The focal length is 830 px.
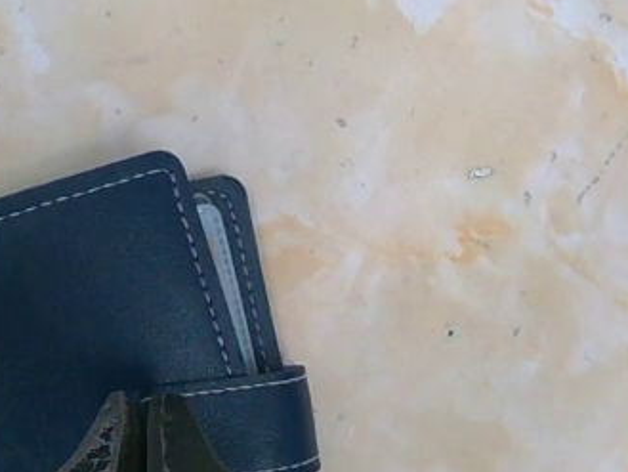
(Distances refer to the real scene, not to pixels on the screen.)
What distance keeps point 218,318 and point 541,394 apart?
85 mm

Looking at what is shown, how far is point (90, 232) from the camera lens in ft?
0.49

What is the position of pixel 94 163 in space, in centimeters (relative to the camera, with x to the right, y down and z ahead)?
(-4.5, -1.5, 16.4)

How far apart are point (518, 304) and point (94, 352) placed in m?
0.10

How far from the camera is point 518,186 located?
0.20 metres

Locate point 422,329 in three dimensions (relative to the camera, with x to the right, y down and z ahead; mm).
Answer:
(23, 21, 190)

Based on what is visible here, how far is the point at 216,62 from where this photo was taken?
0.17m

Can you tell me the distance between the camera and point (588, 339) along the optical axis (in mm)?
206

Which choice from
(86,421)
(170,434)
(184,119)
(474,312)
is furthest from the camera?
(474,312)

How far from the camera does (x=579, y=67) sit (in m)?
0.21

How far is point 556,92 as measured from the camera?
0.672 ft

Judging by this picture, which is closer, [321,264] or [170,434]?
[170,434]

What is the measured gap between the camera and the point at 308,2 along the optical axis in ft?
0.60

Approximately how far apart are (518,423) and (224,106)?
9.9cm

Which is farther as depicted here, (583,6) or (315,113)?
(583,6)

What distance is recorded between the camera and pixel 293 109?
0.18 meters

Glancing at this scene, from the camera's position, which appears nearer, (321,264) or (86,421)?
(86,421)

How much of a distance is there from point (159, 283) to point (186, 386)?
0.02 meters

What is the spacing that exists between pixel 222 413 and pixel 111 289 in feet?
0.10

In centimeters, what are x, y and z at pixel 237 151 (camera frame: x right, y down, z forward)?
(-1.7, -1.8, 17.6)

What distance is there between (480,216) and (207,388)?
0.256 ft

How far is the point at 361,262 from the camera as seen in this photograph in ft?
0.61

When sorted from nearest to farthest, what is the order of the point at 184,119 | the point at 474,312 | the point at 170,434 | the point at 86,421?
the point at 170,434
the point at 86,421
the point at 184,119
the point at 474,312
